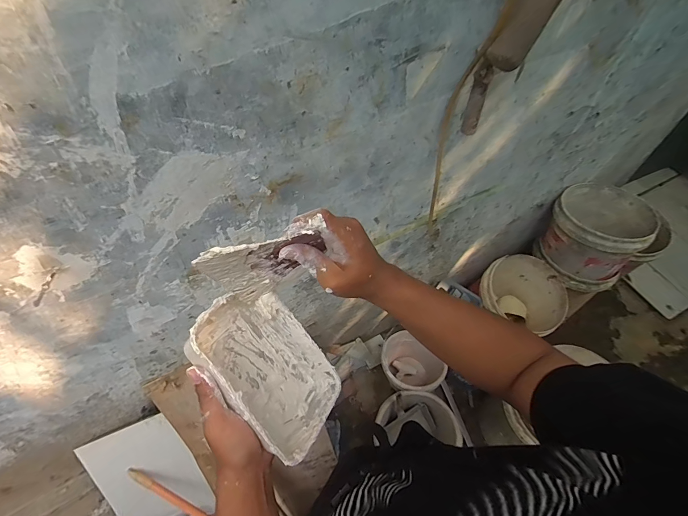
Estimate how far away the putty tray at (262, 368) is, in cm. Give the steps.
Edge pixels: (210, 306), (320, 431)
Actual size ≈ 17.8 cm
Size in pixels = √((320 - 210)² + (431 - 306)²) = 167 px
Focal length ≈ 350 px
Distance from the camera = focal length × actual size / size in pixels = 350 × 17.8 / 167 = 37.3 cm
